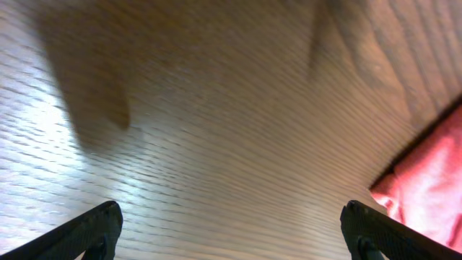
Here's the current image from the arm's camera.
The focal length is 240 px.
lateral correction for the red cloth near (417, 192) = Right
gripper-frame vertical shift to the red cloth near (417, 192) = Down by 6.8 cm
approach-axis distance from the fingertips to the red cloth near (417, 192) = 9.1 cm
